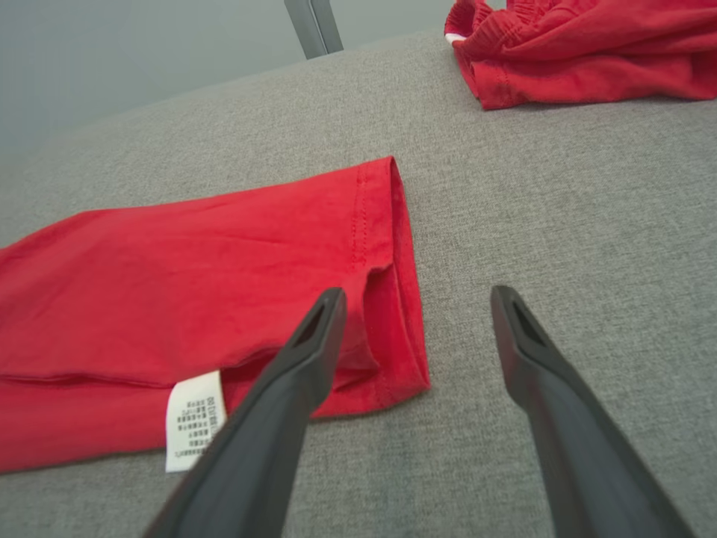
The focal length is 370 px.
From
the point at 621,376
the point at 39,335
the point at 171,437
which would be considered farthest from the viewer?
the point at 39,335

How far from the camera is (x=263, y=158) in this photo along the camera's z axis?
0.24 m

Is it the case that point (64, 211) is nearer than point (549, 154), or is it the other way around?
point (549, 154)

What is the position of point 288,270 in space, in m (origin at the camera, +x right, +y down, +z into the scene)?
(-0.028, 0.000, 0.155)

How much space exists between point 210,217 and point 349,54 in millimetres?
248

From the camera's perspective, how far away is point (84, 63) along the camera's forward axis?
650 millimetres

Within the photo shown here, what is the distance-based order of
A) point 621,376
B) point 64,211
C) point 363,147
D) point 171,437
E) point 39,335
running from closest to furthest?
1. point 621,376
2. point 171,437
3. point 39,335
4. point 363,147
5. point 64,211

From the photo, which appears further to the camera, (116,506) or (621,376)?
(116,506)

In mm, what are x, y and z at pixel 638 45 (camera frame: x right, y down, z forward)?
(147, -119, 172)

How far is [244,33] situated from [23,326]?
1.912 feet

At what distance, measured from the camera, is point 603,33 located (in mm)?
171

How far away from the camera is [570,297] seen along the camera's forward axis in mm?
130

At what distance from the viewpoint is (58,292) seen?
0.585ft

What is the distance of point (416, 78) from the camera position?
261 millimetres

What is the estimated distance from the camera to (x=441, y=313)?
5.58 inches

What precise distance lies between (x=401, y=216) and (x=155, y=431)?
0.424 ft

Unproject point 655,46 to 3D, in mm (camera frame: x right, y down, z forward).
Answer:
(155, -117, 169)

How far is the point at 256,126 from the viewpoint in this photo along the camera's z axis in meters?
0.27

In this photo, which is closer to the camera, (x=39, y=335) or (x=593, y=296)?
(x=593, y=296)

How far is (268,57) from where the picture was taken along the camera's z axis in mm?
631

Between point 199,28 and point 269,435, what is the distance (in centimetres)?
70.7

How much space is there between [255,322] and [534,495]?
0.11m

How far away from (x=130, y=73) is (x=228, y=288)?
69.3 cm
